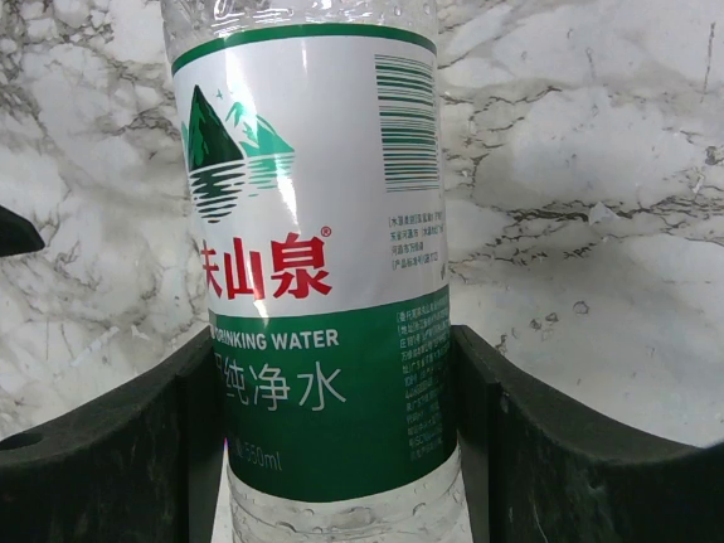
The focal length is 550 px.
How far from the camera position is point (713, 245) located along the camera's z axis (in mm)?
190

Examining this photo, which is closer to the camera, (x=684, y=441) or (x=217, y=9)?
(x=217, y=9)

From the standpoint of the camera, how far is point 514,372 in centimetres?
10.6

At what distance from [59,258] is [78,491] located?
364 millimetres

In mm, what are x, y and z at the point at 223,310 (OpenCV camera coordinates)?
(-28, 8, 112)

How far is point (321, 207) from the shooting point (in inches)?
4.01

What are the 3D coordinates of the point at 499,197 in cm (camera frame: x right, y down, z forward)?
(5.7, -3.1, 22.5)

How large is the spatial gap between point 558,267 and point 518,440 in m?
0.15

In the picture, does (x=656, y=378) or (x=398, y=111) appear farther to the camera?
(x=656, y=378)

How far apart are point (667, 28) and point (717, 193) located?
0.06 meters

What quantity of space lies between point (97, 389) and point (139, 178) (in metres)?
0.15

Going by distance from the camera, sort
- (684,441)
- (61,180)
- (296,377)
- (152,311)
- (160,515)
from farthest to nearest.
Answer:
(61,180) → (152,311) → (684,441) → (296,377) → (160,515)

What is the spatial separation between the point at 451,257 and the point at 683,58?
0.370ft

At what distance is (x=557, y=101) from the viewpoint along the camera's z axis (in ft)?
0.69

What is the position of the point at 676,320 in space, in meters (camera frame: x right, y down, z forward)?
(0.115, 0.018, 0.197)

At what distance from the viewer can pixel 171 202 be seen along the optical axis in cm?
31.9

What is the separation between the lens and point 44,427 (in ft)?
0.27

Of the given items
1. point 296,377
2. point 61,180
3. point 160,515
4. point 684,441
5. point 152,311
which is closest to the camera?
point 160,515

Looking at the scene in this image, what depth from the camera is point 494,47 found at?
0.22m

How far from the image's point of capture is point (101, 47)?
13.31 inches

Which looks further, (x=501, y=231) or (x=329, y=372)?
(x=501, y=231)

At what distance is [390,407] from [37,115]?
38.0 cm

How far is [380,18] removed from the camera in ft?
0.34
